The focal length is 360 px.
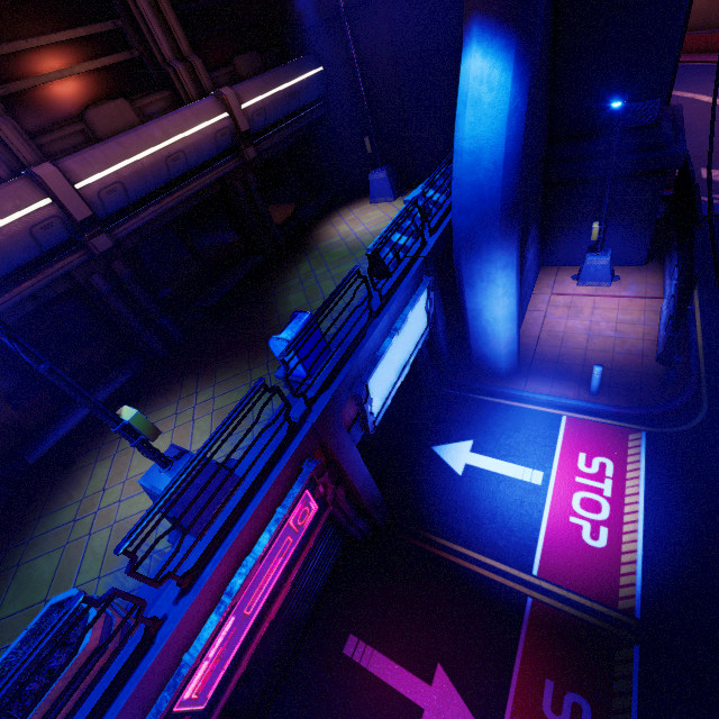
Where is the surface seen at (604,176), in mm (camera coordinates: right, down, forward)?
(8050, -5987, 11789)

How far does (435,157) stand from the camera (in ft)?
43.2

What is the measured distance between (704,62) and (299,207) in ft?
114

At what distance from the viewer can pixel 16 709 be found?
3.75m

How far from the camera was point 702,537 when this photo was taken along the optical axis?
7.30 m

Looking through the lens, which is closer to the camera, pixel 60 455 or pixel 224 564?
pixel 224 564

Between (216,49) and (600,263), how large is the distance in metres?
13.9

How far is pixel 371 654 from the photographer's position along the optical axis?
753 cm

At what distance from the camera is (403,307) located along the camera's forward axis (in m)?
8.33

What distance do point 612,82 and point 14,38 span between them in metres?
14.7

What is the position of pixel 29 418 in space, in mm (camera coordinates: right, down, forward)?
(-7345, 1314, 8008)

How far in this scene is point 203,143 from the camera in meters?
9.15

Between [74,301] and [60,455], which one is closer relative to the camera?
[60,455]

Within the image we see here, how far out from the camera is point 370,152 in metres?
12.6

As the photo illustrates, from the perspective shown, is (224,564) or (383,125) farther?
(383,125)

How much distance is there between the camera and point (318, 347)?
7.32 metres

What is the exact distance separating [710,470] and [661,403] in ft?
5.93

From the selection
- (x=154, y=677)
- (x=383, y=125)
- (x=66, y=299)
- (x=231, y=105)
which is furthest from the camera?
(x=383, y=125)

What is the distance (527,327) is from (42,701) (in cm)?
1362

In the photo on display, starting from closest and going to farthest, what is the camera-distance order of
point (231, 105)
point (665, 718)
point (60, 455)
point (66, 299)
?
point (665, 718), point (60, 455), point (66, 299), point (231, 105)

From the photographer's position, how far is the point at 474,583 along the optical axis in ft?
25.8

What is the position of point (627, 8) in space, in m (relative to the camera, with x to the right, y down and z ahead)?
(7.00, -9.18, 9.40)

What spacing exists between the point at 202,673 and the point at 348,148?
15398 millimetres
